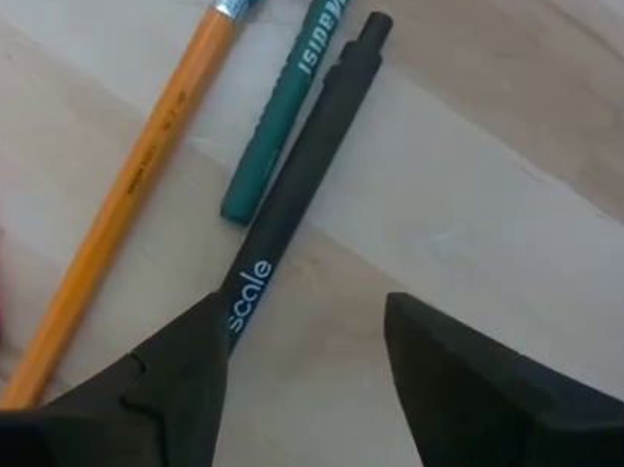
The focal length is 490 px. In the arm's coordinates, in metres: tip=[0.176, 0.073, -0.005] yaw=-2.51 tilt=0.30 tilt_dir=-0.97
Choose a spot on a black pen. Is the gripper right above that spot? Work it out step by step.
Black pen: pixel (299, 180)
Where the gripper would land: (304, 299)
Offset right in the picture ≈ -0.002 m
Offset up in the picture ≈ 0.029 m
Picture right, in the arm's axes = (cos(yaw), sin(yaw)) = (cos(-2.51), sin(-2.51)) = (-0.807, -0.590)
Picture up, in the arm's axes = (-sin(yaw), cos(yaw)) = (0.590, -0.807)
Move = offset right * picture right + offset up * picture up = -0.002 * (-0.807, -0.590) + 0.029 * (0.590, -0.807) = (0.019, -0.022) m
New position = tip + move = (0.176, 0.073) + (0.019, -0.022) = (0.195, 0.051) m
Length of the move = sqrt(0.019^2 + (-0.022)^2) = 0.029 m
Lined up (within 0.02 m)? 0.029 >= 0.02, so no
